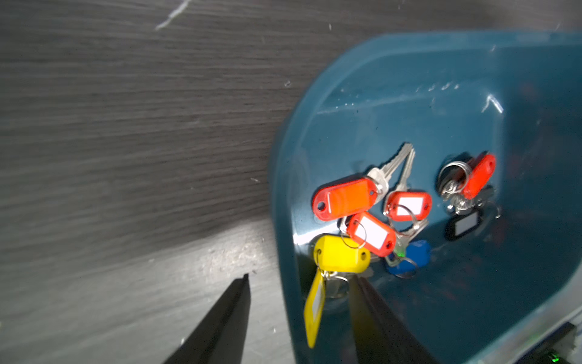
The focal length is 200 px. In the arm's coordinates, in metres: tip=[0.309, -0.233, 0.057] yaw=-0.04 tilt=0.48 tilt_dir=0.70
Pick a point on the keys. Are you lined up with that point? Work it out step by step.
Keys: pixel (371, 217)
Going straight down, the gripper lands at: (293, 292)
Gap right in the picture ~ 0.070 m
Gap up in the picture ~ 0.017 m
Picture right, in the arm's axes = (cos(yaw), sin(yaw)) = (cos(-0.04), sin(-0.04)) = (0.999, -0.040)
Picture up, in the arm's axes = (-sin(yaw), cos(yaw)) = (0.040, 0.999)
Move = gap right * picture right + gap up * picture up = 0.070 * (0.999, -0.040) + 0.017 * (0.040, 0.999) = (0.071, 0.014) m
Target = tip + move = (0.309, -0.233) + (0.071, 0.014) = (0.380, -0.219) m
Distance to move = sqrt(0.071**2 + 0.014**2) = 0.072 m
Lined up (within 0.02 m)? 0.072 >= 0.02, so no
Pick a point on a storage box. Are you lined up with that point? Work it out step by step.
Storage box: pixel (409, 94)
Going straight down, the gripper lands at: (293, 292)
Gap right in the picture ~ 0.100 m
Gap up in the picture ~ 0.097 m
Picture right, in the arm's axes = (cos(yaw), sin(yaw)) = (cos(-0.04), sin(-0.04)) = (0.999, -0.040)
Picture up, in the arm's axes = (-sin(yaw), cos(yaw)) = (0.040, 0.999)
Move = gap right * picture right + gap up * picture up = 0.100 * (0.999, -0.040) + 0.097 * (0.040, 0.999) = (0.104, 0.093) m
Target = tip + move = (0.309, -0.233) + (0.104, 0.093) = (0.413, -0.140) m
Distance to move = sqrt(0.104**2 + 0.093**2) = 0.140 m
Lined up (within 0.02 m)? 0.140 >= 0.02, so no
